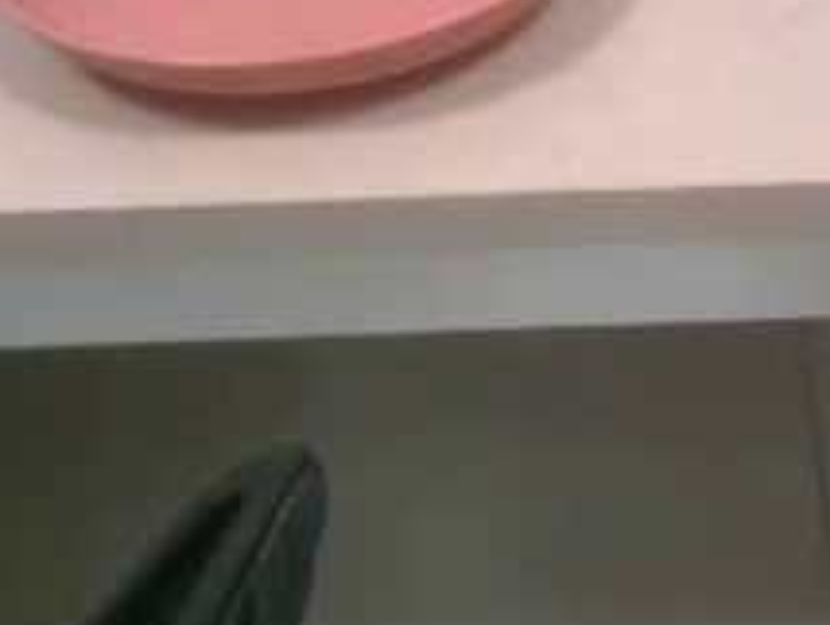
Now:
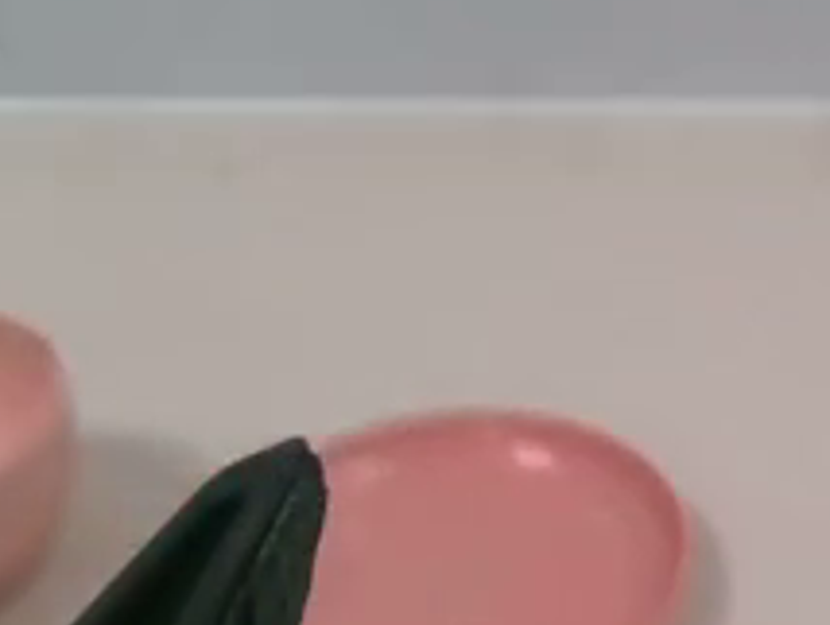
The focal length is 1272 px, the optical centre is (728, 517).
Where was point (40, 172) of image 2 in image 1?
out of view
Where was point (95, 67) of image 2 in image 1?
out of view
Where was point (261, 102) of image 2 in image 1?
out of view
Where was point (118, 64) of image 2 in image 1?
out of view
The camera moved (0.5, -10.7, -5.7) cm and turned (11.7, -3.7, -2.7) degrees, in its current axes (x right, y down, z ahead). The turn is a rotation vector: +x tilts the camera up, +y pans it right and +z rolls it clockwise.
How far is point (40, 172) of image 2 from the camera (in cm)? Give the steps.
In image 1: out of view, so can't triangulate
Estimated depth ≈ 73.8 cm
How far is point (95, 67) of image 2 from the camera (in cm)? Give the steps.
In image 1: out of view, so can't triangulate
Estimated depth ≈ 80.6 cm
